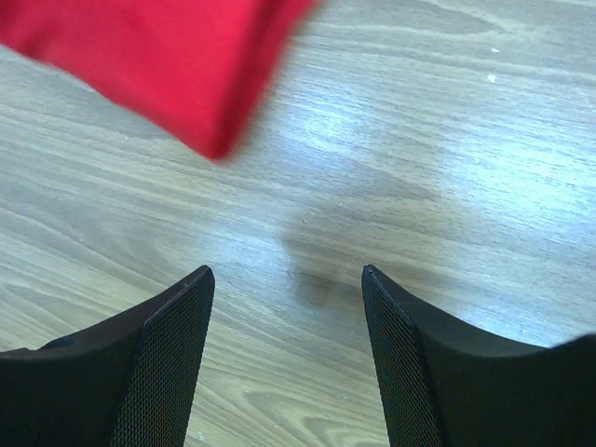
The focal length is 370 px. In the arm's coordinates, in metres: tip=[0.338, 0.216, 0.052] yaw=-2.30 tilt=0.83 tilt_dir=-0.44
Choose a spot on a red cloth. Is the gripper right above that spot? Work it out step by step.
Red cloth: at (189, 64)
Spot straight below the gripper: (310, 257)
Offset right in the image ≈ -0.059 m
Offset up in the image ≈ 0.098 m
Image right, in the arm's axes = (cos(yaw), sin(yaw)) = (cos(-2.30), sin(-2.30)) = (-0.666, -0.746)
Image up, in the arm's axes = (-sin(yaw), cos(yaw)) = (0.746, -0.666)
Move = offset right × image right + offset up × image up = -0.059 × (-0.666, -0.746) + 0.098 × (0.746, -0.666) = (0.112, -0.021) m
Goal = tip + move = (0.338, 0.216) + (0.112, -0.021) = (0.450, 0.195) m
Distance to move = √(0.112² + (-0.021)²) = 0.114 m
Lined up (within 0.02 m)? 0.114 ≥ 0.02, so no
